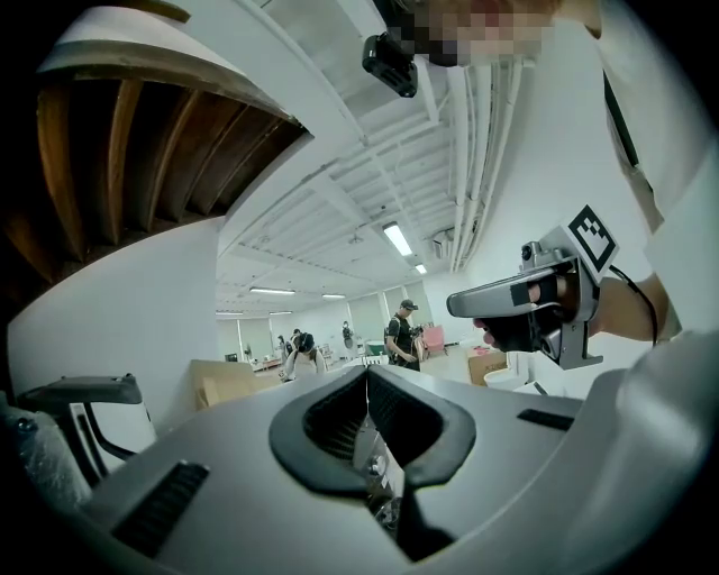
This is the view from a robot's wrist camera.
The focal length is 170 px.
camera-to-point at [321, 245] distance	2.7 metres
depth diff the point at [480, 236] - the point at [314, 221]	0.6 metres
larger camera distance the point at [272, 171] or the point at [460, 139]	the point at [272, 171]
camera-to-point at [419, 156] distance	1.3 metres
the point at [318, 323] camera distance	5.5 metres
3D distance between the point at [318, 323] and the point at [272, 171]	5.0 metres
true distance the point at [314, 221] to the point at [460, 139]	1.8 metres
